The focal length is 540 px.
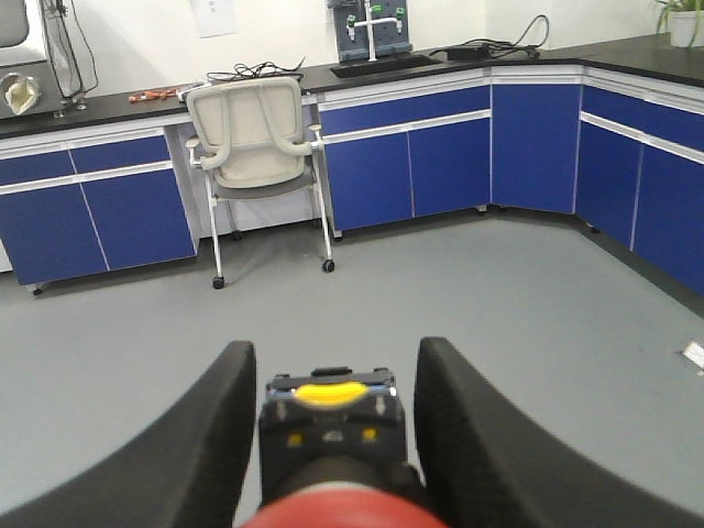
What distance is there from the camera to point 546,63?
2265mm

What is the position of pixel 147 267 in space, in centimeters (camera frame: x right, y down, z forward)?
(-93.2, 13.4, 268.3)

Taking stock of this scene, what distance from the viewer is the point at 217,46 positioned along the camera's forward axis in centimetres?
288.6

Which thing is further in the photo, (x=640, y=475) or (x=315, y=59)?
(x=315, y=59)

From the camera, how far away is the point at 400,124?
8.065ft

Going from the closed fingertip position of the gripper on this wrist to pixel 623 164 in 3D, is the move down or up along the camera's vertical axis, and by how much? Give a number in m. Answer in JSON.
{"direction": "up", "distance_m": 0.317}

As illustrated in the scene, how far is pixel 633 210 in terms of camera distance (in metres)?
2.048

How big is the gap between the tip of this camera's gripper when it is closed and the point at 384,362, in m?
1.675

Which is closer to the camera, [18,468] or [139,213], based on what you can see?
[18,468]

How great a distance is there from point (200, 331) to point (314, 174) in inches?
32.74

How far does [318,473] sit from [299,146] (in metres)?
2.170

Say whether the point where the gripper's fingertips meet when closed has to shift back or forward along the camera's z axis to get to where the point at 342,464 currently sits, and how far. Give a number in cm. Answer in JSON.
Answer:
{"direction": "back", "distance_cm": 2.6}

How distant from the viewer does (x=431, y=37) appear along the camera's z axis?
9.926 feet

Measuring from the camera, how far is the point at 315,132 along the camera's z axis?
2.331 metres

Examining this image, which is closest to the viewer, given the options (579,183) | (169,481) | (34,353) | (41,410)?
(169,481)

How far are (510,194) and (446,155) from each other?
37.5 centimetres

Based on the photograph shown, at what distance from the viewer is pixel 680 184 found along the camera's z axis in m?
1.781

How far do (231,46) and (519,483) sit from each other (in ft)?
10.090

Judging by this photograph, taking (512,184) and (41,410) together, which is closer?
(41,410)

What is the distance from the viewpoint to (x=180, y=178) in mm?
2475

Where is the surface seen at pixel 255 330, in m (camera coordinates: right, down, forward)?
(-0.308, 0.338, 2.041)

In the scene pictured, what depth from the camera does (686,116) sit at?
1696 millimetres

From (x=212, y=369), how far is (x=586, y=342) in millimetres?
1870

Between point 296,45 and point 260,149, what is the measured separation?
3.297ft

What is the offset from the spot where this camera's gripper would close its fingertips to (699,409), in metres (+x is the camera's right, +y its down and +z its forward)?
(0.957, 0.418, 1.325)

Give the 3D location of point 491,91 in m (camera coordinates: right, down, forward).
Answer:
(0.694, -0.674, 2.468)

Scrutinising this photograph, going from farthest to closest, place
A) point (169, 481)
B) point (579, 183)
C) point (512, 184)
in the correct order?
point (512, 184) → point (579, 183) → point (169, 481)
